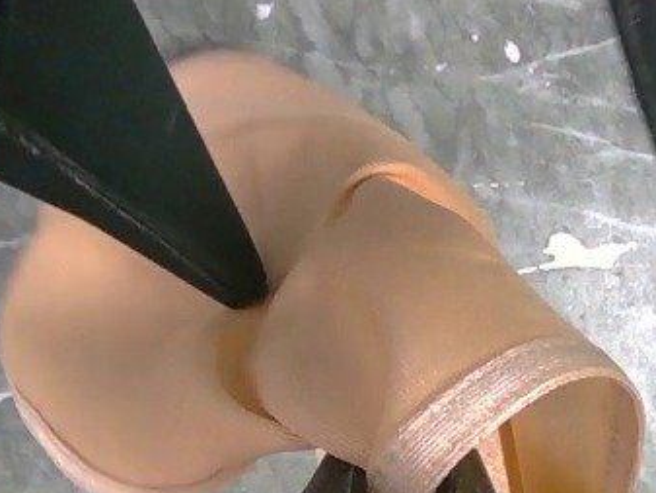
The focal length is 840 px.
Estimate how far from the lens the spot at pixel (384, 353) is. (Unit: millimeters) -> 111 millimeters
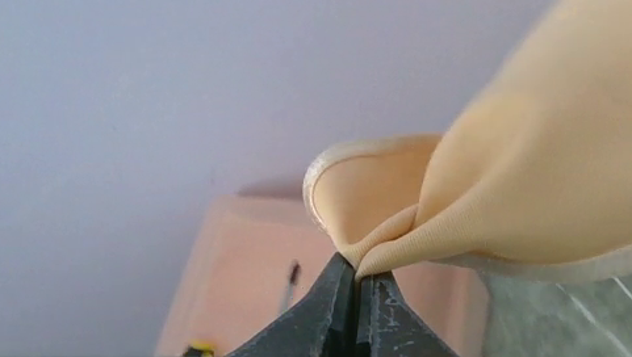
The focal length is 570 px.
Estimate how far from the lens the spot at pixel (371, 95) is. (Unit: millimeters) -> 484 millimeters
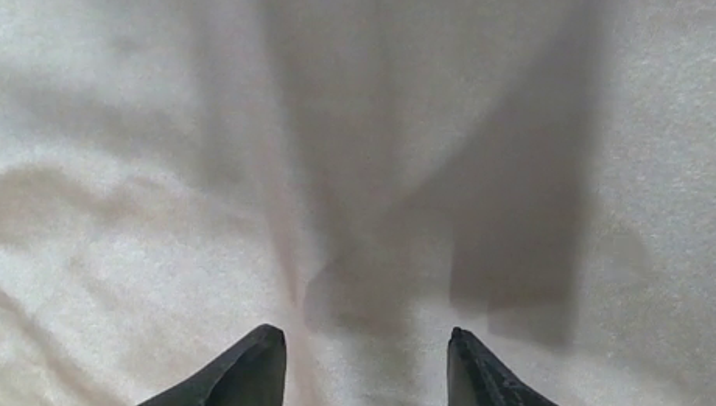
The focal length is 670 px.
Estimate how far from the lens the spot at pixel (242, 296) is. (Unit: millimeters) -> 182 millimeters
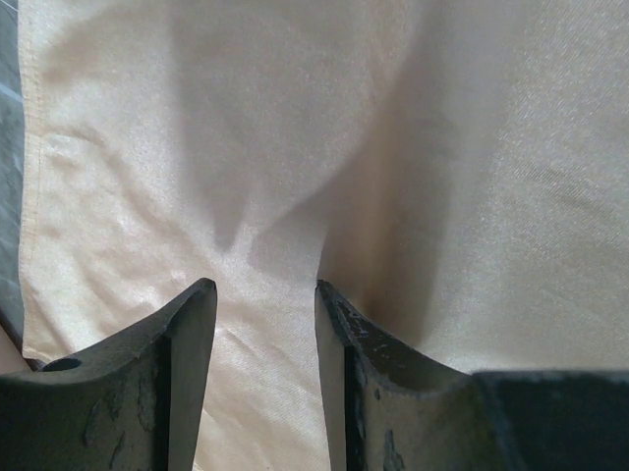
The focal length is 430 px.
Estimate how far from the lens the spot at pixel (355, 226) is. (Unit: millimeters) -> 138 millimeters
